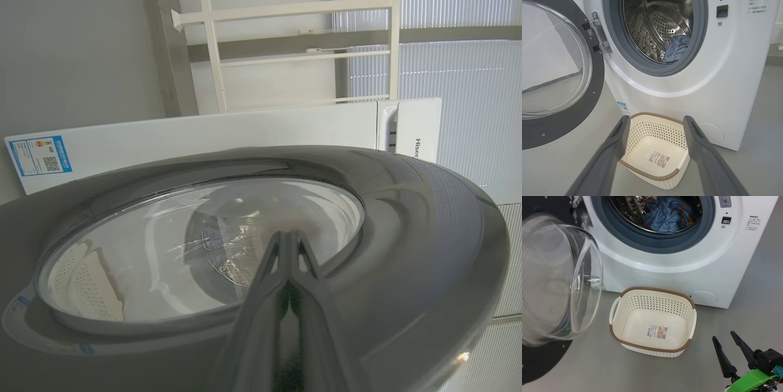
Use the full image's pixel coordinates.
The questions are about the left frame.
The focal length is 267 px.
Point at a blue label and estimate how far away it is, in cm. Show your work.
Pixel: (39, 155)
Edges: (37, 137), (41, 174)
Size in the image = sqrt((41 - 37)^2 + (174 - 137)^2) = 37 px
Physical size: about 6.8 cm
Distance = focal length * physical size / size in the image = 267 * 6.8 / 37 = 49.1 cm
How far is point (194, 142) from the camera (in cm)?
46.1
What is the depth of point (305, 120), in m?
0.45
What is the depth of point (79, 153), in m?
0.47
